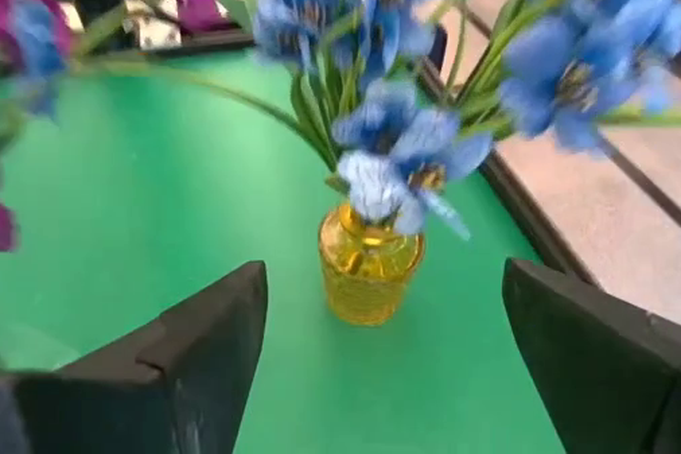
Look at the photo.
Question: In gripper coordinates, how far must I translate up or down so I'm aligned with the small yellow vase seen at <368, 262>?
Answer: Down by 7.5 centimeters.

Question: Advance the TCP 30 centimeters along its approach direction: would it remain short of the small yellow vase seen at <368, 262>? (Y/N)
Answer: N.

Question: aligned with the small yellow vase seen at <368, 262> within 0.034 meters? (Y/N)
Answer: N.

